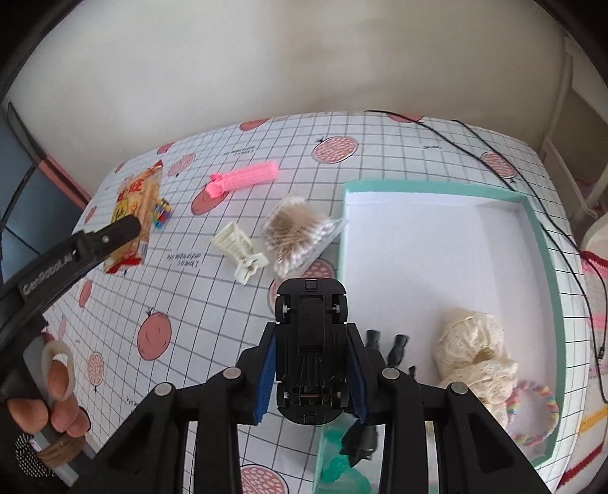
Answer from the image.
### Compared with the upturned black toy car near (311, 349), is point (219, 266) closer to the camera? True or false?
False

### Say which is nearer to the lens: point (494, 369) or point (216, 254).
Looks like point (494, 369).

### Q: distance between the upturned black toy car near (311, 349) and point (239, 111) in centimetres?
It's about 58.7 cm.

### How far is point (335, 176) from me, looking through this camera in centimetres?
I'd say 28.4 cm.

### Between point (225, 97) and point (216, 254), what's the distance in centimetres?
Close to 43.8 cm.

### How far does point (219, 266) sit from point (494, 369) in centimetres?
~28.7 cm

### What depth does the camera see point (304, 301) at in centimetres?
The depth is 10.7 cm.

